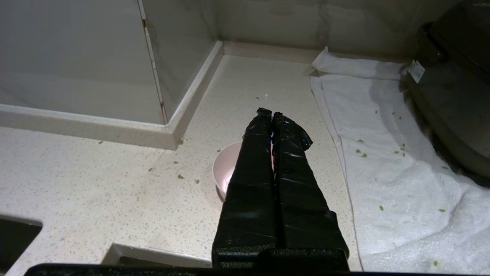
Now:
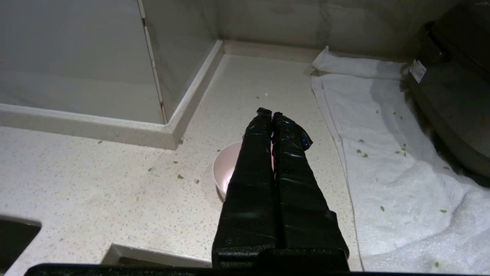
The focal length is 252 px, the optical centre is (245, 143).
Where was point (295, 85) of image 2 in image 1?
[295, 85]
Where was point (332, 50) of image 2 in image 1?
[331, 51]
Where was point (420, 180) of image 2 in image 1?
[419, 180]
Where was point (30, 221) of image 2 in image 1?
[31, 221]
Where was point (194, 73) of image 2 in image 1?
[194, 74]
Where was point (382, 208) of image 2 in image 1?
[381, 208]
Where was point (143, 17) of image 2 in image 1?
[143, 18]
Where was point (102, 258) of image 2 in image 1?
[103, 258]
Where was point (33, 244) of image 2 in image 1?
[34, 243]
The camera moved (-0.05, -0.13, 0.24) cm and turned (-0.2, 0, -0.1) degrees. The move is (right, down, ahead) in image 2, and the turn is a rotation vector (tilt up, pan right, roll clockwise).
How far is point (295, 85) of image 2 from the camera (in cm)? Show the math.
In image 1: (295, 85)
Lens distortion: small
Corrected for the turn = (295, 85) rotated by (0.2, 0, 0.1) degrees = (295, 84)
Disparity in y = 84 − 85 = -1 px, too small to triangulate
Depth ≈ 62.5 cm
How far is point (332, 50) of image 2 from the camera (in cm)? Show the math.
In image 1: (331, 51)
Lens distortion: small
Corrected for the turn = (331, 51) rotated by (0.2, 0, 0.1) degrees = (331, 50)
Disparity in x = 331 − 332 = -1 px, too small to triangulate
Depth ≈ 70.7 cm
